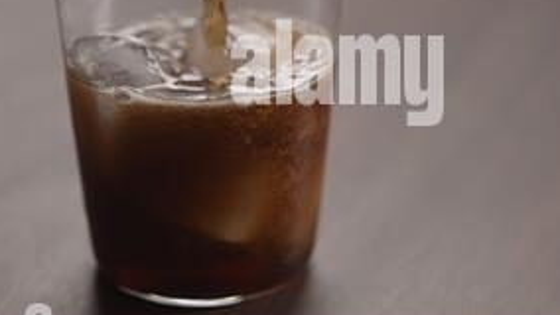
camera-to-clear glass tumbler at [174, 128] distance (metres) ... 0.57
